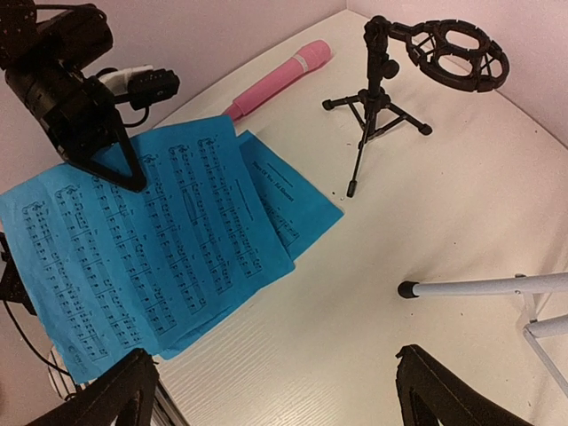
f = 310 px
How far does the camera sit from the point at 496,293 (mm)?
198 mm

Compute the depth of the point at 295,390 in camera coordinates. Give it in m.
0.304 m

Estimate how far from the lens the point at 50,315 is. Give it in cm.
20.0 cm

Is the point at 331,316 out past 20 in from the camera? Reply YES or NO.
NO

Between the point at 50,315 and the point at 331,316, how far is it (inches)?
11.4 in

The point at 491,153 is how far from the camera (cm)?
38.0 cm

